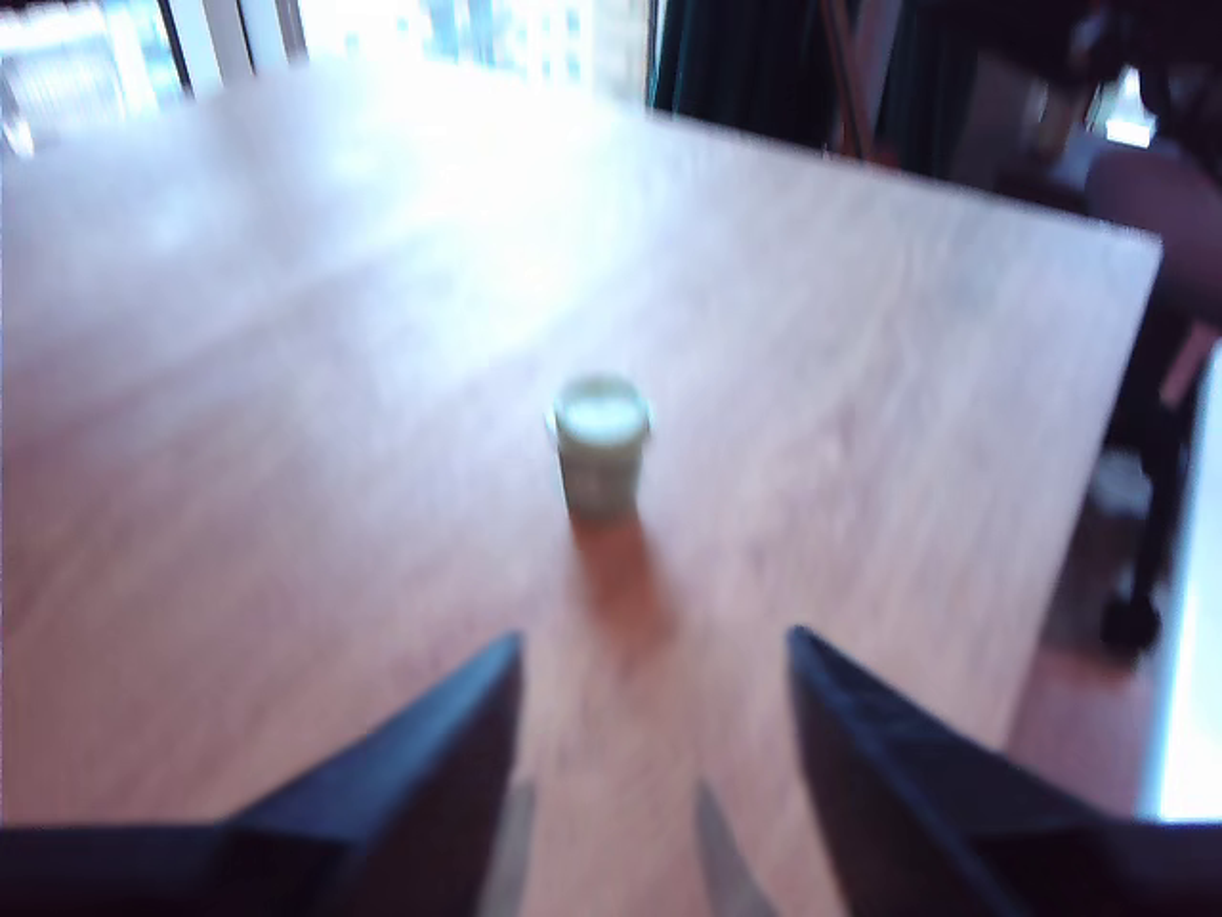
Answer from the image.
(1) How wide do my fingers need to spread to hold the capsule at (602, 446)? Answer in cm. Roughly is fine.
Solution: About 3 cm.
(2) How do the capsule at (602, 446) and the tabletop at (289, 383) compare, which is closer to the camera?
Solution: The capsule is closest.
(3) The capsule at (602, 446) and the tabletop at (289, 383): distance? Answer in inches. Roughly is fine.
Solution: 7 in or so.
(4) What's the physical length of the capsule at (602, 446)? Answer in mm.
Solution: It's 53 mm long.
